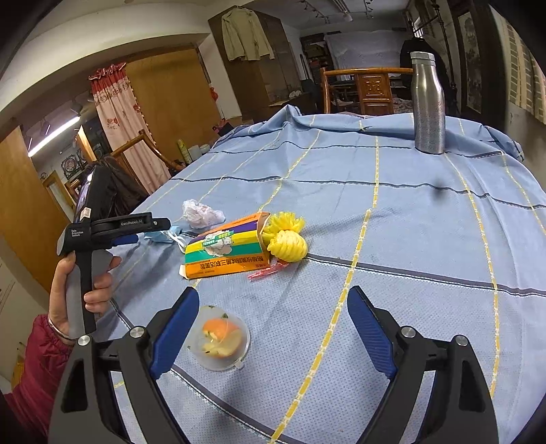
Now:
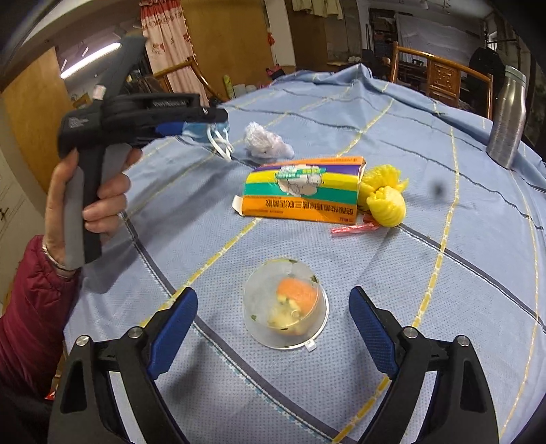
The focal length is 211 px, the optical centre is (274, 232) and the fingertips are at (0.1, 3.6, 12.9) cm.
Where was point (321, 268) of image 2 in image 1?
[244, 307]
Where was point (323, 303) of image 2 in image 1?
[244, 333]
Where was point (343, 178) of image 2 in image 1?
[246, 234]
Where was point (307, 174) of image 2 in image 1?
[222, 238]
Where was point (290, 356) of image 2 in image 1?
[227, 375]
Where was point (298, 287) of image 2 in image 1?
[215, 323]
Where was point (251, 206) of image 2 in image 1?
[191, 271]
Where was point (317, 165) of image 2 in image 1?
[228, 229]
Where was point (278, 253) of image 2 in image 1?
[213, 302]
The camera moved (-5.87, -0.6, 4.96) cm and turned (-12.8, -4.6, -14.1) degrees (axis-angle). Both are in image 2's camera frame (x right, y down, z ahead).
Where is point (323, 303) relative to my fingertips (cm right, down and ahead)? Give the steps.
Match in image 1: (244, 333)
Lens distortion: too large to triangulate
Estimated depth: about 12.3 cm
Right of the camera: about 3.0 cm
Down from the camera: about 4.4 cm
Offset = (right, down, depth) - fingertips = (3.0, 4.4, 12.3) - (0.1, 3.6, 12.9) = (2.9, 0.8, -0.6) cm
If I closed now, would that point be between the fingertips? maybe
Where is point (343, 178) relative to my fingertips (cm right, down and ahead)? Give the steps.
Match in image 1: (246, 234)
Lens distortion: too large to triangulate
Estimated depth: about 15.2 cm
Right of the camera: about 5.3 cm
Down from the camera: about -4.2 cm
Offset = (right, down, depth) - fingertips = (5.3, -4.2, 15.2) - (0.1, 3.6, 12.9) = (5.2, -7.8, 2.3) cm
If I closed now, would that point be between the fingertips? no
